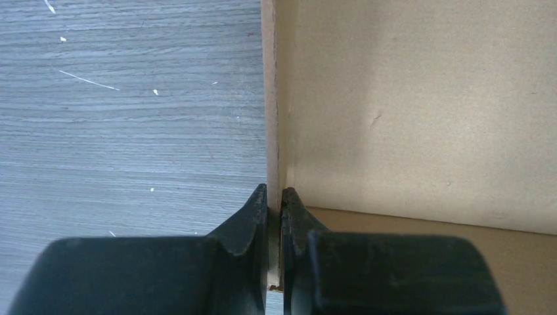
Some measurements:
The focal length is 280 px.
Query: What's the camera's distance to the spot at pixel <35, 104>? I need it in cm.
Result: approximately 17.9 centimetres
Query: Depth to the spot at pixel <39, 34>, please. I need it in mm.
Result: approximately 155 millimetres
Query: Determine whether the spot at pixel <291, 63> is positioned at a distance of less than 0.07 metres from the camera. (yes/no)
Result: no
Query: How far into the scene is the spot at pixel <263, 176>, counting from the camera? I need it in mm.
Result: approximately 178 millimetres
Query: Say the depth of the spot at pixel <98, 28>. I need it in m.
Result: approximately 0.148 metres
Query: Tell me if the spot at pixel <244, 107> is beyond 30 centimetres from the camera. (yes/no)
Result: no
